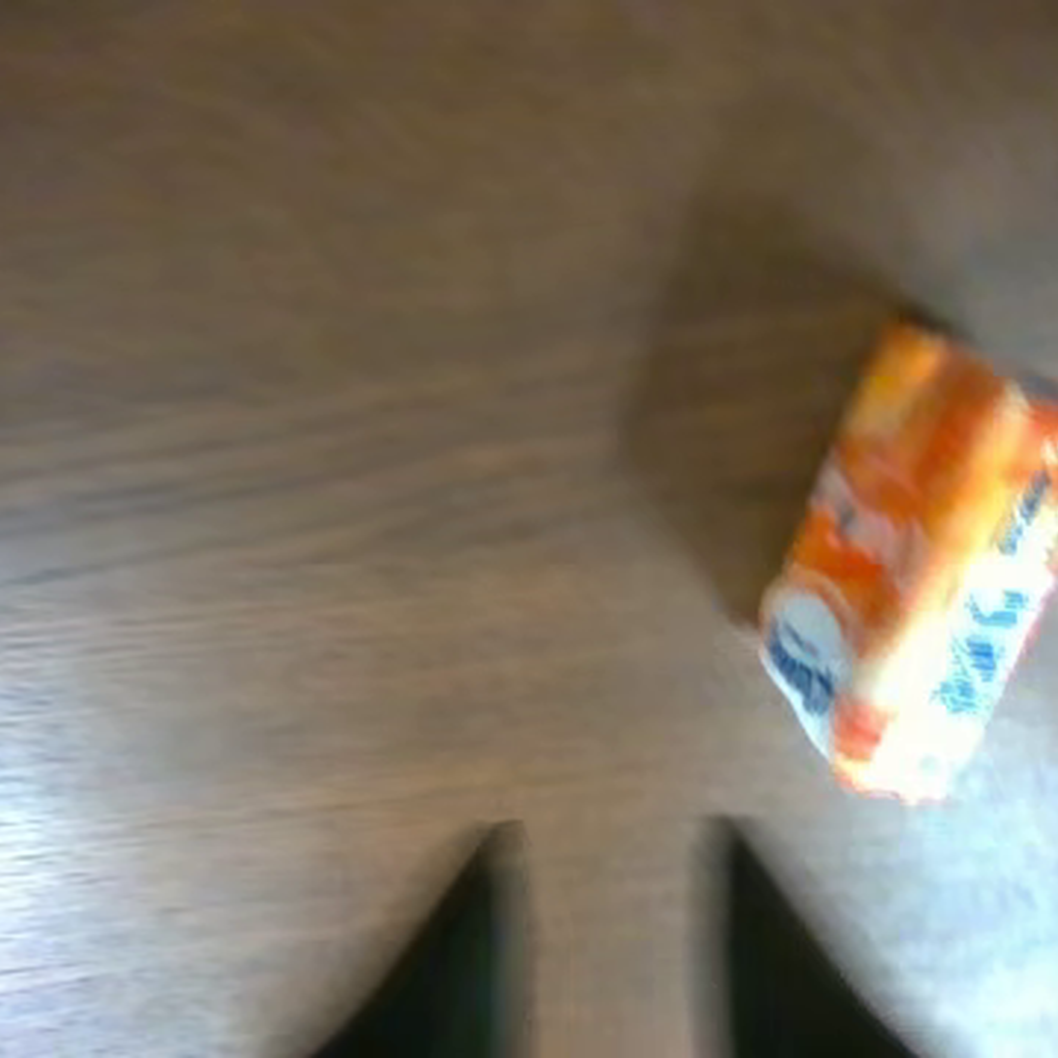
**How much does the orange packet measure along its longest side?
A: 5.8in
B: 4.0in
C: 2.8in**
C

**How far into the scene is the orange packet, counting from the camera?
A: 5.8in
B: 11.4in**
A

